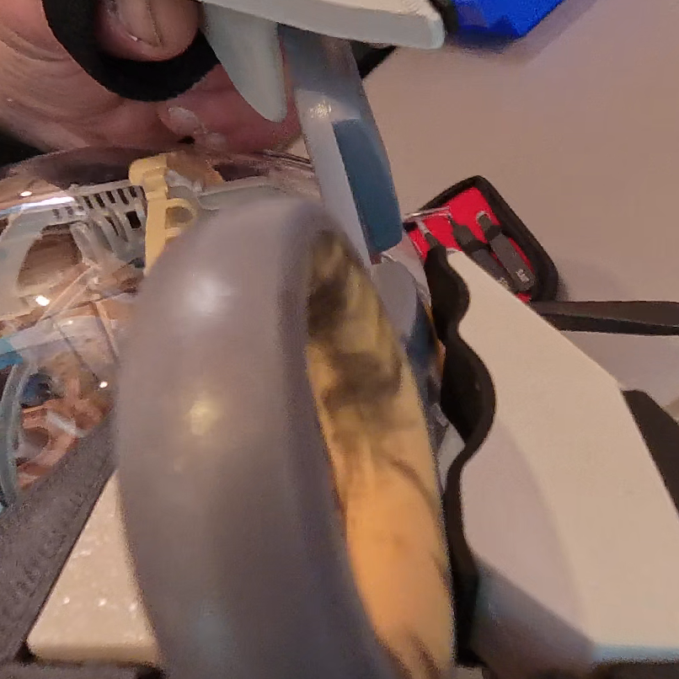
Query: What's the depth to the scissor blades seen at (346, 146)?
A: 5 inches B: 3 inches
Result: A
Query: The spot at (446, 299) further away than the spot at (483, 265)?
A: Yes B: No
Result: B
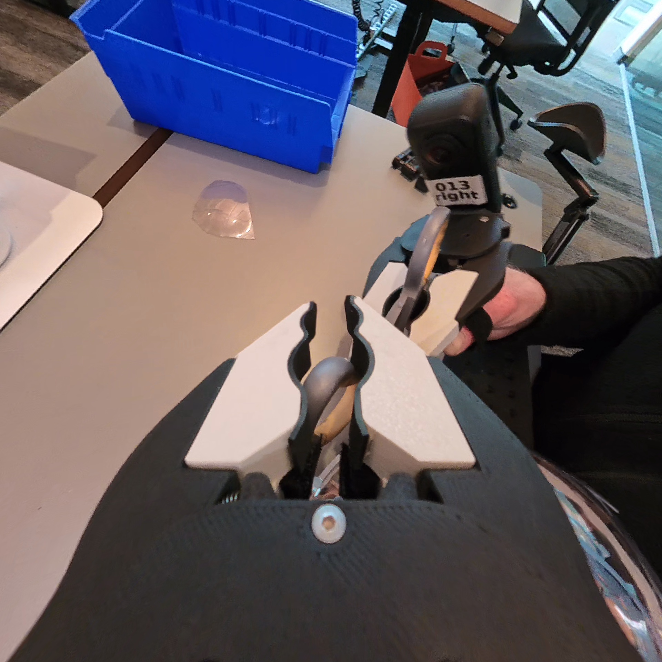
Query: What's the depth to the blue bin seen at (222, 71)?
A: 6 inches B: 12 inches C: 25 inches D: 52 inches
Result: B
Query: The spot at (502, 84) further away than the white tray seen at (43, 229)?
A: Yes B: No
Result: A
